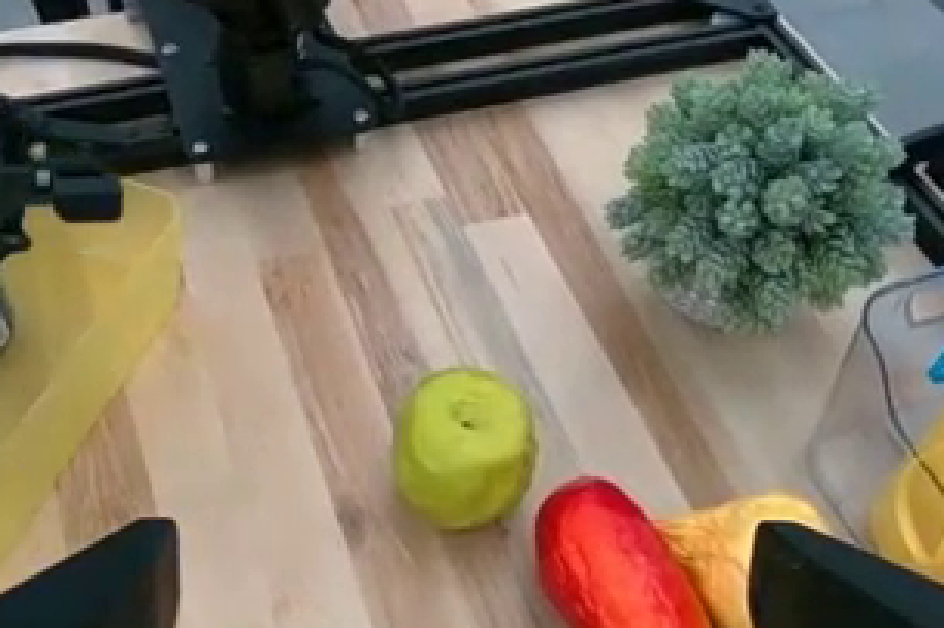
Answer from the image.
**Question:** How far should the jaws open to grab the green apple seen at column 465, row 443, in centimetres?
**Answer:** 6.5 centimetres

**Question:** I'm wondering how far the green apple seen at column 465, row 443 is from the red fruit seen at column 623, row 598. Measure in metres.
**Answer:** 0.097 metres

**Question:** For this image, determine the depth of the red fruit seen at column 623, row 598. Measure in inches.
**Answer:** 17.0 inches

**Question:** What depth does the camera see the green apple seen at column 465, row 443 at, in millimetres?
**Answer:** 461 millimetres

